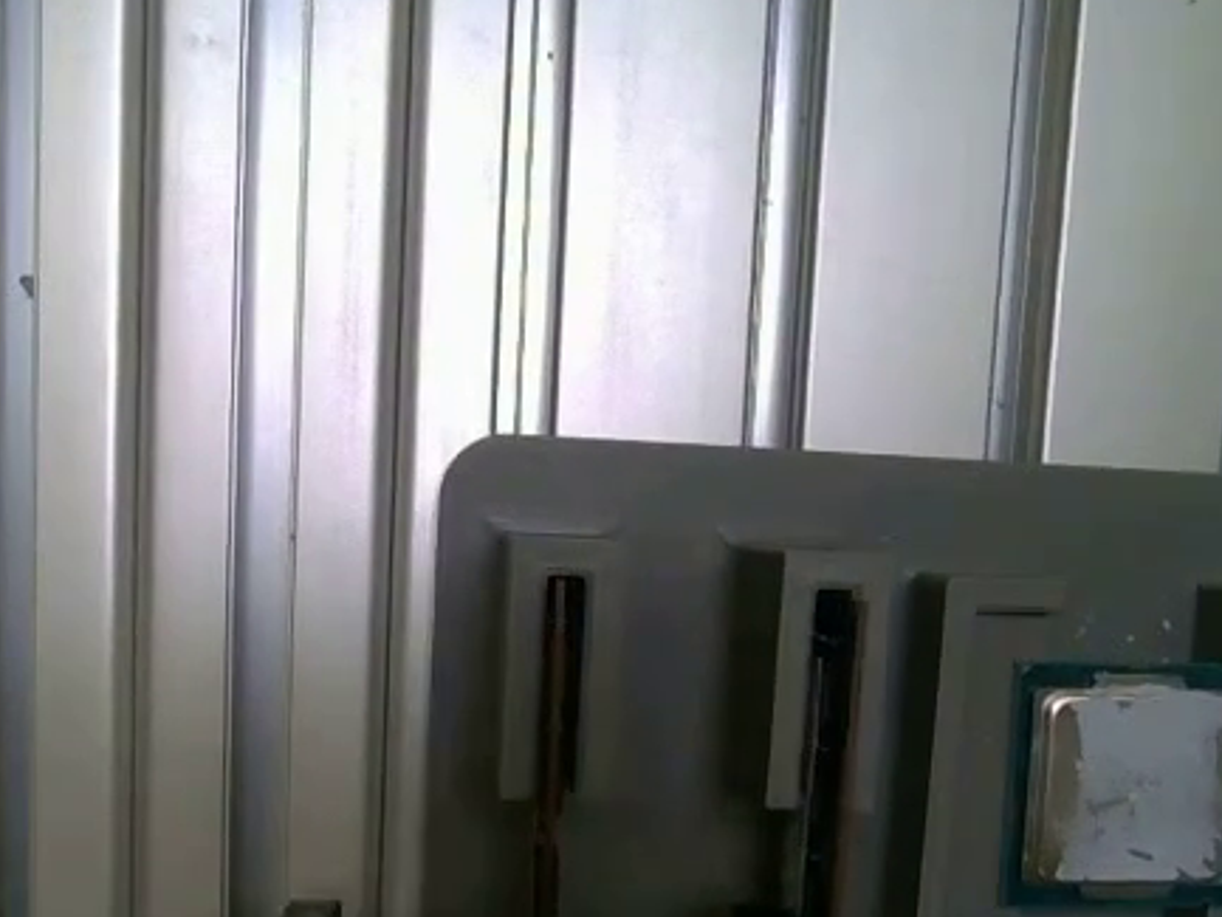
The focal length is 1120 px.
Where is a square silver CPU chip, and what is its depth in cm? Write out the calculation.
Position in the image: (1130, 816)
Endpoints: (1133, 672), (1133, 898)
Size in pixels = 898 - 672 = 226 px
True size: about 3.4 cm
Distance from the camera = focal length * true size / size in pixels = 1120 * 3.4 / 226 = 16.8 cm
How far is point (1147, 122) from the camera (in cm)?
17.1
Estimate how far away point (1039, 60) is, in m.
0.17
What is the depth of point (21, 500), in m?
0.17
